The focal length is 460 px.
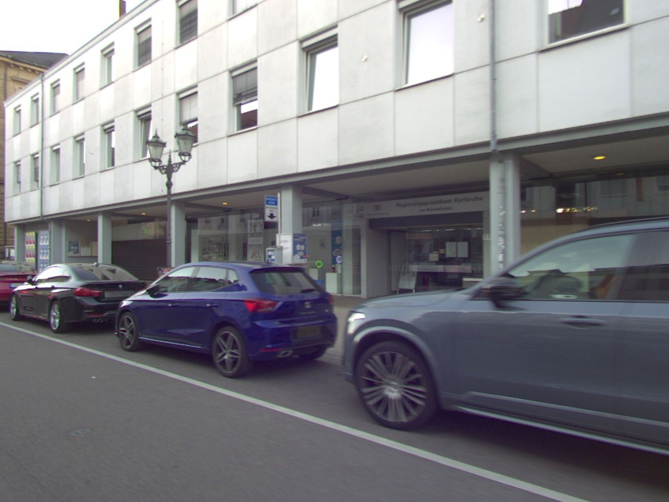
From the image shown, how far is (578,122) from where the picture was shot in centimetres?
872

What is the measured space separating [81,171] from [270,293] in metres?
22.0

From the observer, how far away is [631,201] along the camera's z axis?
447 inches

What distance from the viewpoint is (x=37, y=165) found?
27.0m

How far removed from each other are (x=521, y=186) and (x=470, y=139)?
147 cm

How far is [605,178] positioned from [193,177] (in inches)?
491

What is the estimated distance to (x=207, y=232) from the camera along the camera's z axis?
21.8m

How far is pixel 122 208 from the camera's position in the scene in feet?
65.0

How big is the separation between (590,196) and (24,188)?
1181 inches

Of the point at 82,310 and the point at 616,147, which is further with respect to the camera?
the point at 616,147

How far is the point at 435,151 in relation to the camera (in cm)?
1057

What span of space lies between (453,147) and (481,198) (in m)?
2.90

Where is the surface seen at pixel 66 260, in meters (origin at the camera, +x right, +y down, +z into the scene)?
(-15.38, 0.53, 25.70)

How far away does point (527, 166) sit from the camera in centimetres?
1053

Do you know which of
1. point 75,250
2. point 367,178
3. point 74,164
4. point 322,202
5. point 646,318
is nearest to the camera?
point 646,318

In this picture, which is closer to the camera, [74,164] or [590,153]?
[590,153]

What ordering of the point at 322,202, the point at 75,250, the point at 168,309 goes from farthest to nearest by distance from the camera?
the point at 75,250
the point at 322,202
the point at 168,309

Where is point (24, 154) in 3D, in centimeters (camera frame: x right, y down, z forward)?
(-1925, -584, 2757)

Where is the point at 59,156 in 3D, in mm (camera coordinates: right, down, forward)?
(-14738, -4928, 23910)

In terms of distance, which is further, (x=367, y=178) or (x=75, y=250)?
(x=75, y=250)

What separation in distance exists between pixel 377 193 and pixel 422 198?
79.1 inches

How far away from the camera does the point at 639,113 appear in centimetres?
813

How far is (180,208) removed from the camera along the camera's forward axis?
1790 cm
